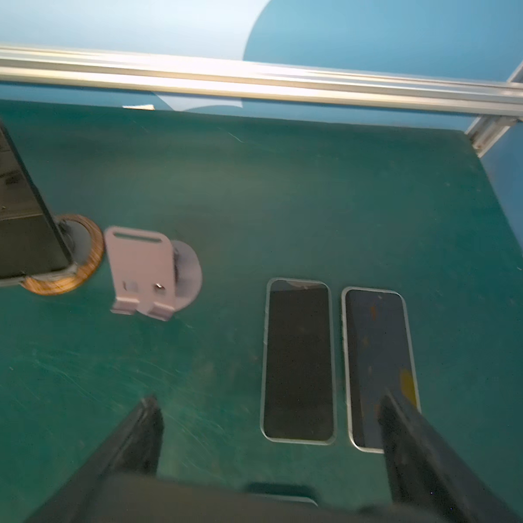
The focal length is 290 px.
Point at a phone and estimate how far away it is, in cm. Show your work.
Location: (298, 362)
Endpoints: (263, 359), (333, 362)
Size in the image = sqrt((333 - 263)^2 + (362 - 359)^2) = 70 px
True size ≈ 7.2 cm
Depth = focal length * true size / size in the image = 290 * 7.2 / 70 = 29.8 cm
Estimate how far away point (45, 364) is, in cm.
28.5
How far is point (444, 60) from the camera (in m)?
0.422
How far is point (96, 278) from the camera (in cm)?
32.8
